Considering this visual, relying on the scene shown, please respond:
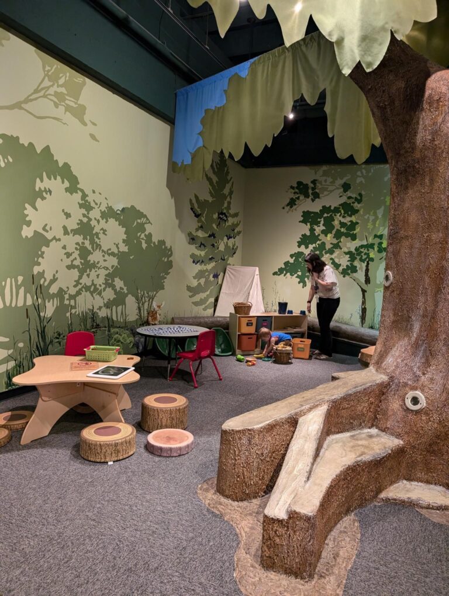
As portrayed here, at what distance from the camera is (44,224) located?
13.8ft

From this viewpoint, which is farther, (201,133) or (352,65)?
(201,133)

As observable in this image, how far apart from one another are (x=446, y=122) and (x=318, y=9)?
1.02 m

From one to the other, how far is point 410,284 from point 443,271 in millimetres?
208

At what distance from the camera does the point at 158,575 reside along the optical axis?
1745mm

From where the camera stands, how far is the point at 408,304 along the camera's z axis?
265 cm

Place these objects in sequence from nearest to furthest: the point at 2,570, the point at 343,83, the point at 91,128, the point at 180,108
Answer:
the point at 2,570, the point at 343,83, the point at 91,128, the point at 180,108

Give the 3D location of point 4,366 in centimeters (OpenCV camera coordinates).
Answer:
(-212, 66, 390)

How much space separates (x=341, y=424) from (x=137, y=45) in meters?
4.96

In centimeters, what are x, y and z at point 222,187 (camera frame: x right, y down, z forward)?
(-4, -199, 730)

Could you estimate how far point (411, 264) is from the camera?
8.63 ft

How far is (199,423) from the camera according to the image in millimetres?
3479

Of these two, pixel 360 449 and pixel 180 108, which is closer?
pixel 360 449

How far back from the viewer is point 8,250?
3.86m

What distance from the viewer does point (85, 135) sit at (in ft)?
15.1

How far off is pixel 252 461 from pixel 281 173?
249 inches

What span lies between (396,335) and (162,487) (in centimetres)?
180

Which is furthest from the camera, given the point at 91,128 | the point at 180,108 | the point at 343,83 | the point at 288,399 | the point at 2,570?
the point at 180,108

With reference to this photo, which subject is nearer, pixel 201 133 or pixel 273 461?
pixel 273 461

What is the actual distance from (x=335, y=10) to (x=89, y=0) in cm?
338

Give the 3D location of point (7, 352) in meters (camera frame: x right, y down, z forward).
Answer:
(-2.11, 0.53, 3.94)

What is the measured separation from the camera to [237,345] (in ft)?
20.3

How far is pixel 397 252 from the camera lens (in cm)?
273
